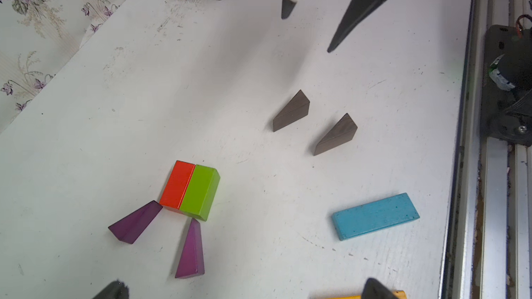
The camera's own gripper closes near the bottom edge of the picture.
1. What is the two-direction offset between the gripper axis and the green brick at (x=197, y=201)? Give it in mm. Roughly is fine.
left by 58, then down by 90
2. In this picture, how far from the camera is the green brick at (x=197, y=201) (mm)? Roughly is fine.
294
